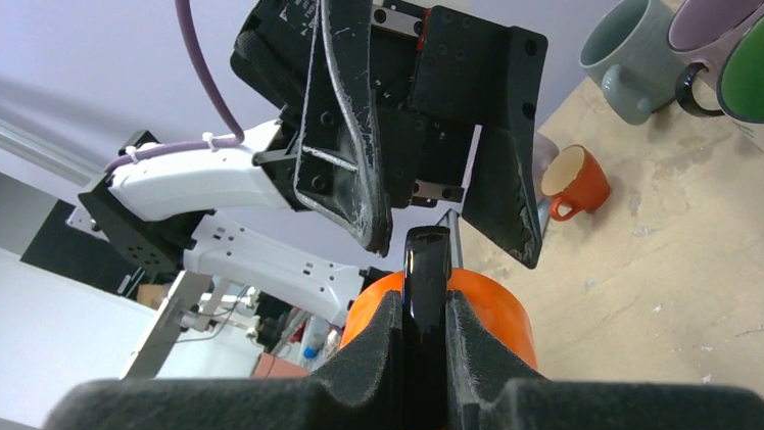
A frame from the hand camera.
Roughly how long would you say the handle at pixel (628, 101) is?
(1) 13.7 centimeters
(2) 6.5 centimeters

2

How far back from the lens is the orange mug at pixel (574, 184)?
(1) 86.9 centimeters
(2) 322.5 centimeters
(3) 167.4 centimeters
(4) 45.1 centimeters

4

